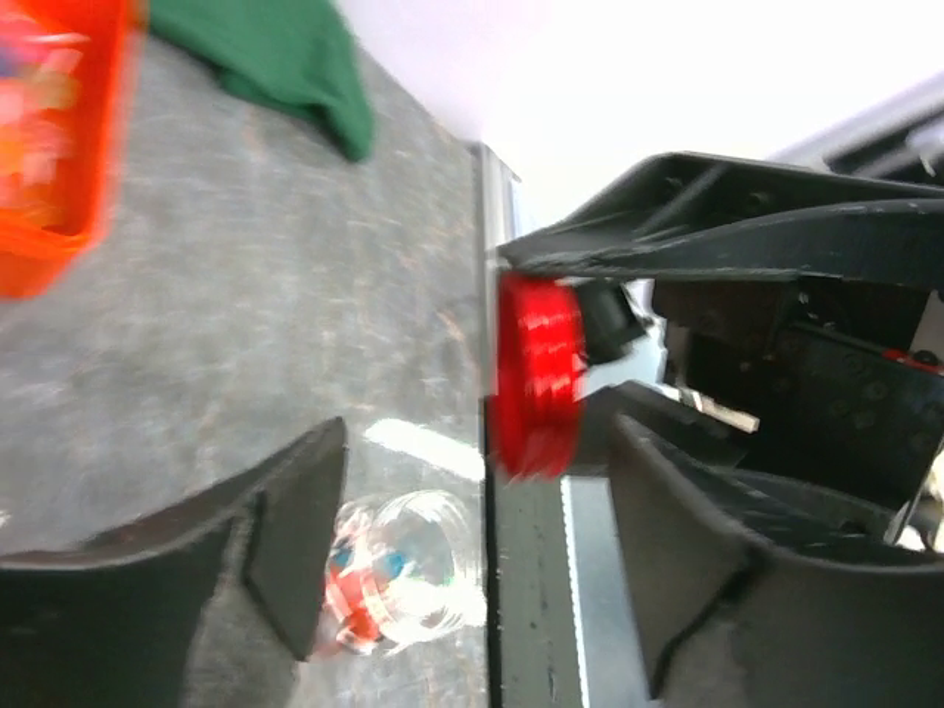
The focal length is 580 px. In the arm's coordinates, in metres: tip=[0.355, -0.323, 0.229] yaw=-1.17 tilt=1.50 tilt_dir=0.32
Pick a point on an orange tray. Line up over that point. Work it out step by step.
Orange tray: at (34, 254)
Spot straight below the gripper: (474, 428)
Offset right in the image ≈ -0.092 m
Offset up in the image ≈ 0.103 m
Image right, in the arm's axes = (cos(yaw), sin(yaw)) = (cos(-1.17), sin(-1.17)) = (0.390, -0.921)
Image up, in the arm's axes = (-sin(yaw), cos(yaw)) = (0.921, 0.390)
Move = offset right × image right + offset up × image up = -0.092 × (0.390, -0.921) + 0.103 × (0.921, 0.390) = (0.059, 0.125) m
Goal = tip + move = (0.355, -0.323) + (0.059, 0.125) = (0.414, -0.198) m
Length of the move = √(0.059² + 0.125²) = 0.138 m
Already lined up (within 0.02 m)? 0.138 ≥ 0.02, so no
